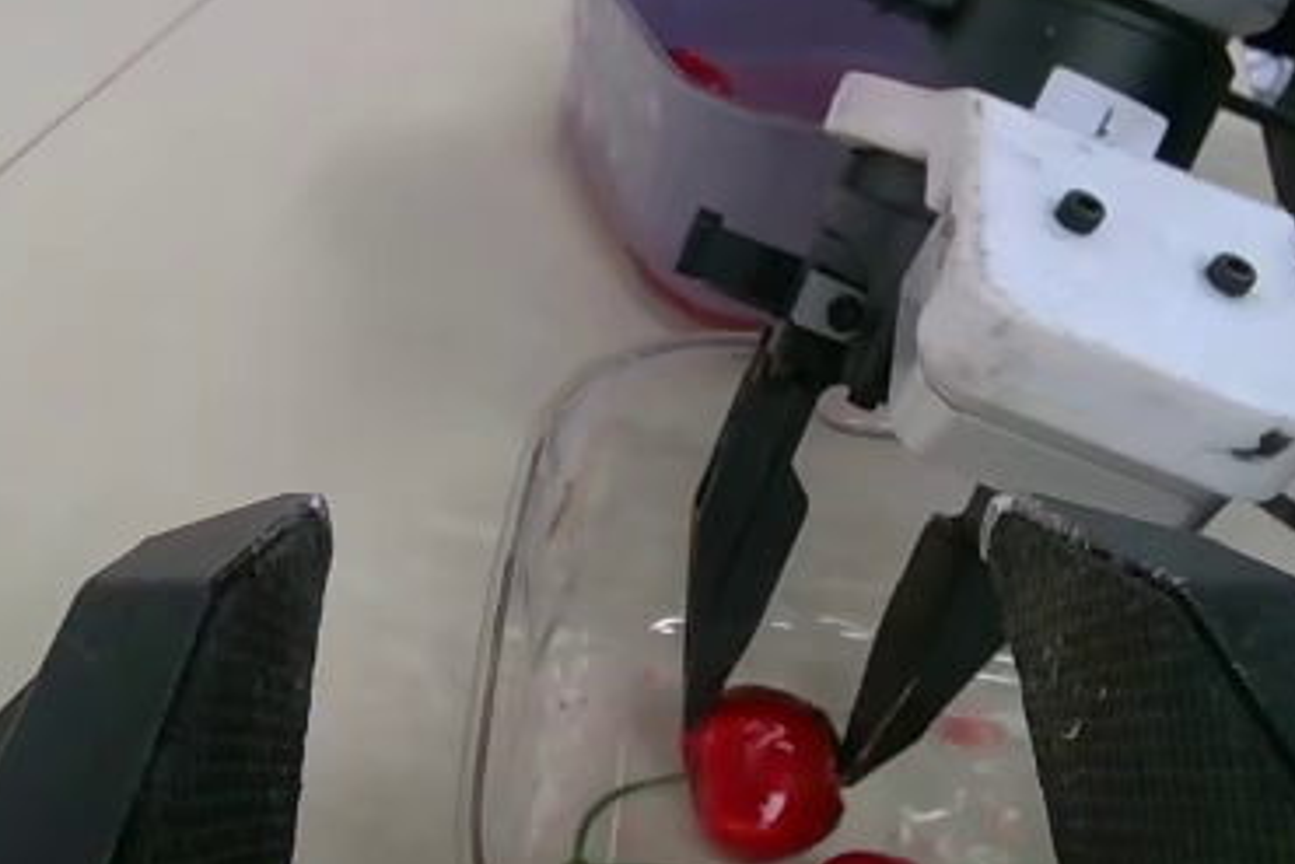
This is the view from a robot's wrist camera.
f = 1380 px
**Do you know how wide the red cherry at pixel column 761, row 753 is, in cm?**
Roughly 2.6 cm.

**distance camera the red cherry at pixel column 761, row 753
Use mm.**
Roughly 249 mm.

